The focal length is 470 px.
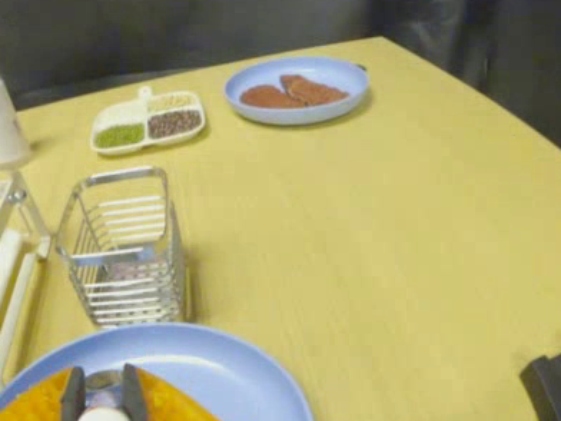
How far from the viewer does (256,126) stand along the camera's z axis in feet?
1.978

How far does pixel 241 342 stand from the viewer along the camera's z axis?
0.295 metres

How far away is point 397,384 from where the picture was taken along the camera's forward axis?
0.956 feet

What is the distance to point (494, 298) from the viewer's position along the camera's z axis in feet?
1.120

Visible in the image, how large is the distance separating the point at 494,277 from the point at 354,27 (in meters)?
0.677

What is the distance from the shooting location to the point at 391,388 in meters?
0.289

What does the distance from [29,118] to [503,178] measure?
2.437ft

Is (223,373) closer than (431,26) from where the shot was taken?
Yes

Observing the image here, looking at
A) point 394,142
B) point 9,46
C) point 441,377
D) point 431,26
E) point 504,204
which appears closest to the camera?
point 441,377

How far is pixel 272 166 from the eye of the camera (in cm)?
52.2

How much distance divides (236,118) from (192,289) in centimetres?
33.4

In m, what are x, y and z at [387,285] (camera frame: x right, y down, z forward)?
(0.088, 0.067, 0.366)

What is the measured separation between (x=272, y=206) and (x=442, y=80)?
0.408 meters

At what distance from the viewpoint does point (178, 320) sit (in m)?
0.334

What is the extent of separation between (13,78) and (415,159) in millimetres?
795

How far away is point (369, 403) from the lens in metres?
0.281

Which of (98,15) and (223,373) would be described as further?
(98,15)

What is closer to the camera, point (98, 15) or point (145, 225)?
point (145, 225)

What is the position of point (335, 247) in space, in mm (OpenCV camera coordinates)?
(49, 36, 407)

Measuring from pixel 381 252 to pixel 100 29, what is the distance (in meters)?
0.728

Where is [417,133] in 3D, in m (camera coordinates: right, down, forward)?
(0.174, -0.101, 0.556)

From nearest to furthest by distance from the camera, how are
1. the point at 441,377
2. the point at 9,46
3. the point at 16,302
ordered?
1. the point at 441,377
2. the point at 16,302
3. the point at 9,46

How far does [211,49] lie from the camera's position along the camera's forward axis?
2.818ft
